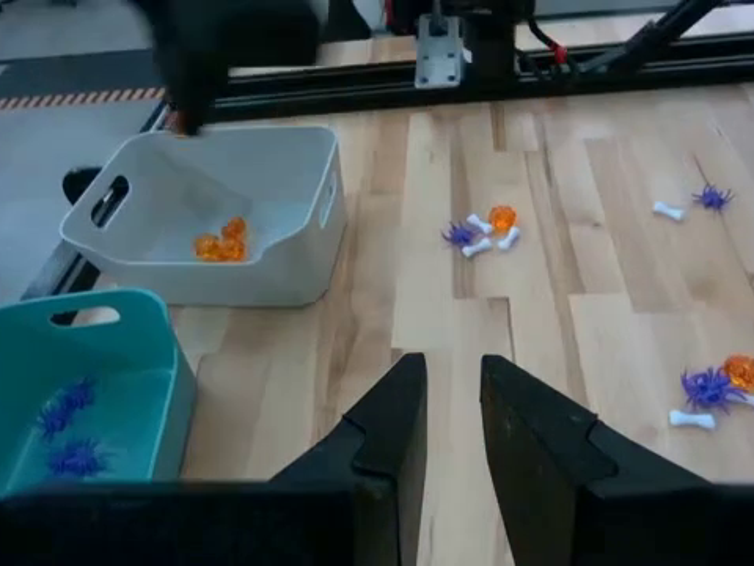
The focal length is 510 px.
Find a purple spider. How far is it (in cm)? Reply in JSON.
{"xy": [709, 387], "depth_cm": 31.6}
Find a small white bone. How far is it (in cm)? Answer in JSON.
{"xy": [680, 418], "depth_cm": 30.8}
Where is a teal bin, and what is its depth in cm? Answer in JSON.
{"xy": [3, 368], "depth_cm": 33.8}
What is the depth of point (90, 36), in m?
3.019
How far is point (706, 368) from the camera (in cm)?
33.1
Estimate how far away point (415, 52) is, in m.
0.633
